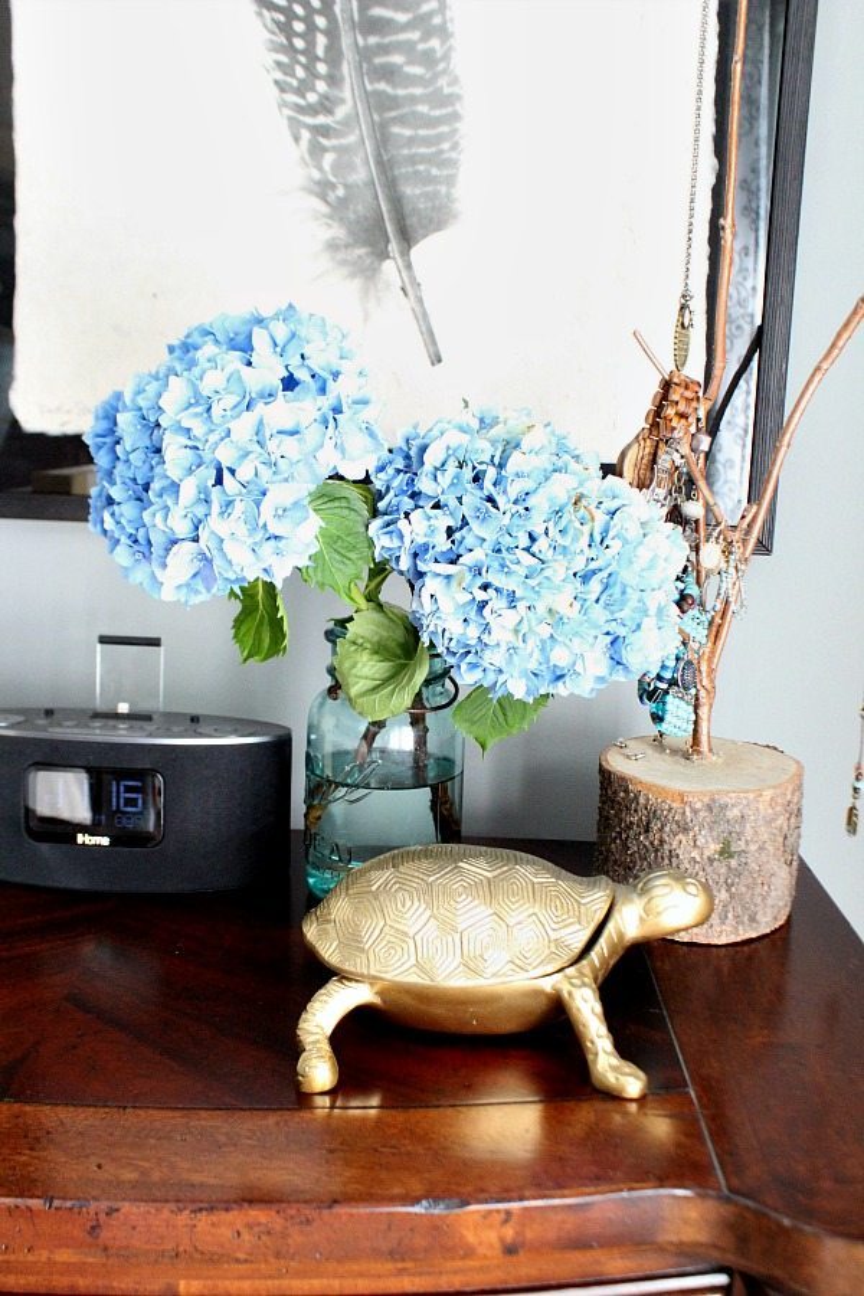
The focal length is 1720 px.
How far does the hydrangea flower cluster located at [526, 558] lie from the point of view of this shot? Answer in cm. Looks like 88.5 centimeters.
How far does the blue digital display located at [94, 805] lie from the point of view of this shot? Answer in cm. Looks like 108.5 centimeters.
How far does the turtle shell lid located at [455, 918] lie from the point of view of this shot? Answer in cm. Looks like 90.0 centimeters.
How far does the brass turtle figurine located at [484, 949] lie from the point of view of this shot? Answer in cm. Looks like 89.3 centimeters.
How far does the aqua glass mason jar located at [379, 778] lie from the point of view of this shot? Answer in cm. Looks like 106.9 centimeters.
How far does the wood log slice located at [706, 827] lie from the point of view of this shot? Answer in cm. Looks like 100.6 centimeters.
